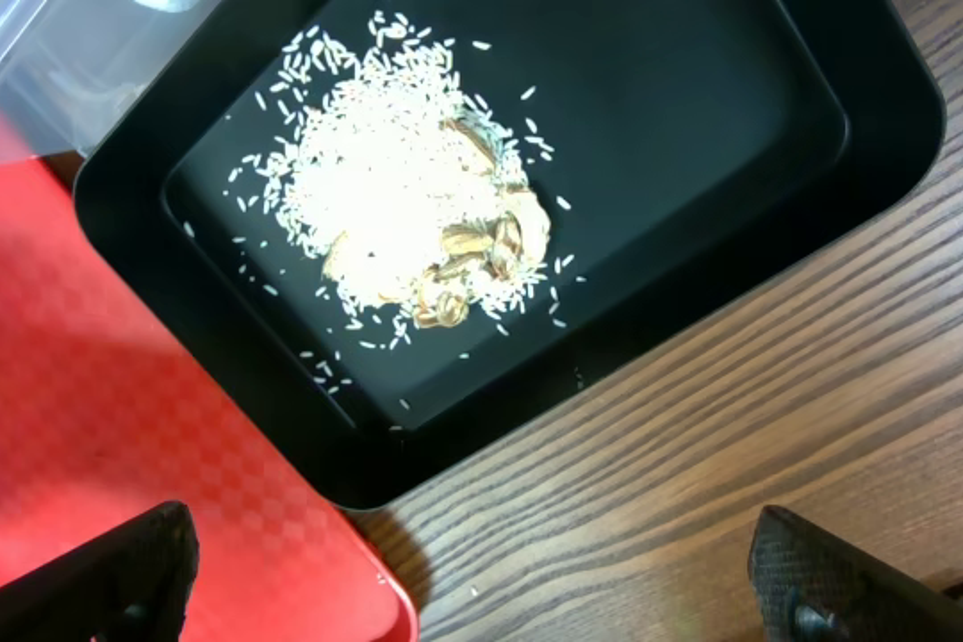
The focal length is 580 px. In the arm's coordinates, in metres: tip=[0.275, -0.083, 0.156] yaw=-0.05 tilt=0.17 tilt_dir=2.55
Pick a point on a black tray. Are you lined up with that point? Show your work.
Black tray: at (740, 116)
Spot straight below the gripper: (529, 275)
Gap right in the image: about 0.076 m
Gap up in the image: about 0.065 m
Image right, in the arm's axes = (cos(yaw), sin(yaw)) = (cos(-0.05), sin(-0.05)) = (0.999, -0.050)
Image up, in the arm's axes = (-sin(yaw), cos(yaw)) = (0.050, 0.999)
Move = gap right * image right + gap up * image up = 0.076 * (0.999, -0.050) + 0.065 * (0.050, 0.999) = (0.079, 0.061) m
Goal = tip + move = (0.275, -0.083) + (0.079, 0.061) = (0.354, -0.022) m
Distance to move = sqrt(0.079^2 + 0.061^2) = 0.100 m
Lined up (within 0.02 m)? 0.100 >= 0.02, so no
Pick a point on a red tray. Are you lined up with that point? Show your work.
Red tray: at (75, 427)
Spot straight below the gripper: (529, 275)
Gap right in the image: about -0.253 m
Gap up in the image: about -0.102 m
Image right, in the arm's axes = (cos(yaw), sin(yaw)) = (cos(-0.05), sin(-0.05)) = (0.999, -0.050)
Image up, in the arm's axes = (-sin(yaw), cos(yaw)) = (0.050, 0.999)
Move = gap right * image right + gap up * image up = -0.253 * (0.999, -0.050) + (-0.102) * (0.050, 0.999) = (-0.258, -0.089) m
Goal = tip + move = (0.275, -0.083) + (-0.258, -0.089) = (0.017, -0.172) m
Distance to move = sqrt((-0.258)^2 + (-0.089)^2) = 0.273 m
Lined up (within 0.02 m)? 0.273 >= 0.02, so no
